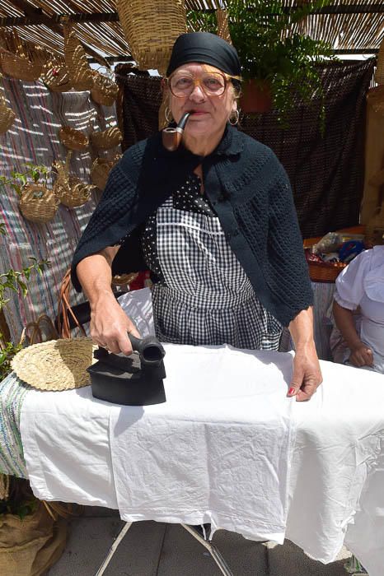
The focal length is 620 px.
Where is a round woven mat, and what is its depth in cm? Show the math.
Position in the image: (55, 364)
Endpoints: (13, 369), (93, 359)
Span in the image = √((93 − 13)² + (369 − 359)²) = 81 px
Physical span ≈ 22.3 cm
Depth = focal length × physical span / span in the image = 620 × 22.3 / 81 = 170.7 cm
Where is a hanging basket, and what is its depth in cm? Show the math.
Position in the image: (77, 60)
Endpoints: (65, 20), (84, 89)
Span in the image = √((84 − 65)² + (89 − 20)²) = 72 px
Physical span ≈ 31.2 cm
Depth = focal length × physical span / span in the image = 620 × 31.2 / 72 = 268.7 cm
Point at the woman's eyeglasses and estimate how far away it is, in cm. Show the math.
Position in the image: (203, 81)
Endpoints: (168, 85), (226, 83)
Span in the image = √((226 − 168)² + (85 − 83)²) = 58 px
Physical span ≈ 15.3 cm
Depth = focal length × physical span / span in the image = 620 × 15.3 / 58 = 163.6 cm
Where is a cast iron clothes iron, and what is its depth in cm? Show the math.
Position in the image: (130, 373)
Endpoints: (91, 384), (163, 365)
Span in the image = √((163 − 91)² + (384 − 365)²) = 74 px
Physical span ≈ 18.5 cm
Depth = focal length × physical span / span in the image = 620 × 18.5 / 74 = 155.0 cm
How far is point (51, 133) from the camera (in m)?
2.867
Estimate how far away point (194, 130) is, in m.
1.659
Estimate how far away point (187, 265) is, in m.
1.726
